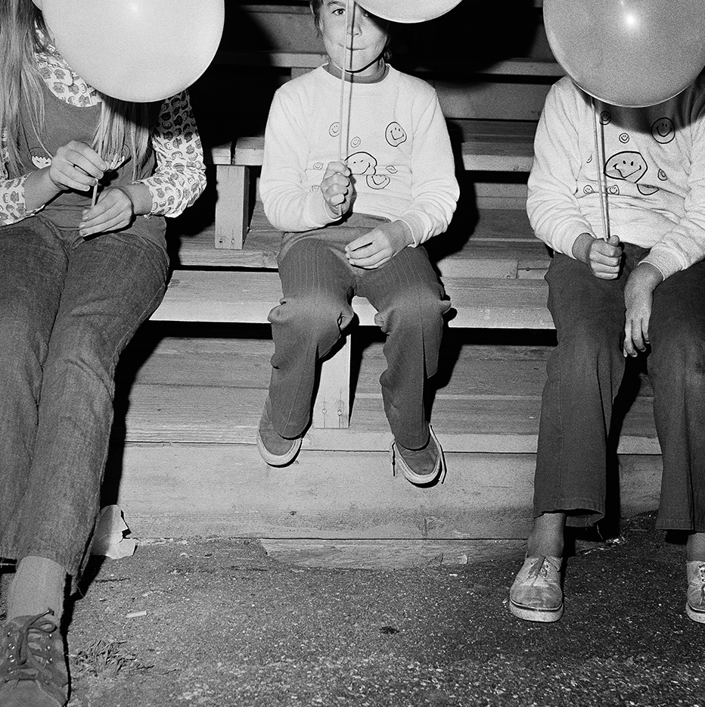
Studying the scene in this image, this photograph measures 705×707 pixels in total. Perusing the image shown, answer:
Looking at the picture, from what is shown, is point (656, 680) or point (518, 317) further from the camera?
point (518, 317)

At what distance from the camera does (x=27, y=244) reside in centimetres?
210

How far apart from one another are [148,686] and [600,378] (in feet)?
3.47

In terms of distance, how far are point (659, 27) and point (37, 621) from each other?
1534 millimetres

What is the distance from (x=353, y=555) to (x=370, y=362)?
607 mm

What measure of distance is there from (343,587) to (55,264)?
3.00 ft

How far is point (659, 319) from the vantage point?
2.12 metres

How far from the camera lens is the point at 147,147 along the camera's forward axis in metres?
2.21

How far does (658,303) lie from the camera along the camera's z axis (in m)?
2.15

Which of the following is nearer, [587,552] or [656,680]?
[656,680]

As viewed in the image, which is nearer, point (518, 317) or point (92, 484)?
point (92, 484)

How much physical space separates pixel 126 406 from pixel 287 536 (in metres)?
0.48

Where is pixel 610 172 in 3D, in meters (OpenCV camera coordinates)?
(0.59, -0.41, 2.31)

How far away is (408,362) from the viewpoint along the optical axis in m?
2.10

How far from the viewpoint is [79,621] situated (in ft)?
6.54

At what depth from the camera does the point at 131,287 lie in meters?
2.09

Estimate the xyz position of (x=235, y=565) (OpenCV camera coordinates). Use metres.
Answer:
(-0.26, 0.46, 2.22)

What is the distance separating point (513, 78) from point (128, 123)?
1770 mm

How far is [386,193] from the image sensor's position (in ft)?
7.62

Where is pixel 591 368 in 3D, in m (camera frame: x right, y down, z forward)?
(0.48, 0.03, 2.06)

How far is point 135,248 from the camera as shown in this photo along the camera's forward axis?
216 centimetres
